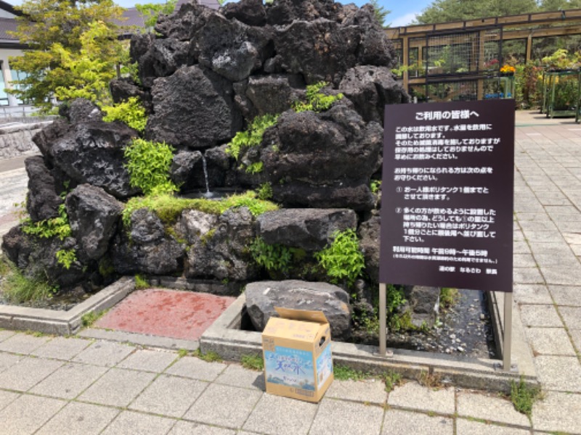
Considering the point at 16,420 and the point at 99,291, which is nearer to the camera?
the point at 16,420

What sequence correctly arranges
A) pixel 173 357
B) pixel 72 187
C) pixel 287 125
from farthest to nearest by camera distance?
1. pixel 72 187
2. pixel 287 125
3. pixel 173 357

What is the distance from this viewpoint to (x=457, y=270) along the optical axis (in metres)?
3.81

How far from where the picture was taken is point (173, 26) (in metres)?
7.81

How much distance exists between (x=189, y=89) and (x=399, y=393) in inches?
214

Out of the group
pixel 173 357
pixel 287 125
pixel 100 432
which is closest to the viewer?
pixel 100 432

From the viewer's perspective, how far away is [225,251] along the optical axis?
591cm

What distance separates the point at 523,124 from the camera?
1950cm

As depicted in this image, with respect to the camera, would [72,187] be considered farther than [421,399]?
Yes

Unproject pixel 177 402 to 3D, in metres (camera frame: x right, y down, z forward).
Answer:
(-0.96, 1.57, 3.92)

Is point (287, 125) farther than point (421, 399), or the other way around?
point (287, 125)

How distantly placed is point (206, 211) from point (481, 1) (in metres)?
47.7

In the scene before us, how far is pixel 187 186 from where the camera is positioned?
24.8 ft

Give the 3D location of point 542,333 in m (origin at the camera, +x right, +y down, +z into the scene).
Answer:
(2.49, 1.15, 4.57)

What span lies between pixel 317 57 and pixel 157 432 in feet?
17.0

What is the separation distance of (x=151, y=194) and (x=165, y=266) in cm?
117

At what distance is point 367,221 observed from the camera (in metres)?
5.38

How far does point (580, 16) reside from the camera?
918 inches

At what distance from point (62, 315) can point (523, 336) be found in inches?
193

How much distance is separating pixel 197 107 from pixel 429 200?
180 inches

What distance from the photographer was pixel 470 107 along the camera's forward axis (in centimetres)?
376

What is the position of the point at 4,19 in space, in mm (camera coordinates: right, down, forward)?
(-21193, -14676, 34281)

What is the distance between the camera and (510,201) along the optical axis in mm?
3650
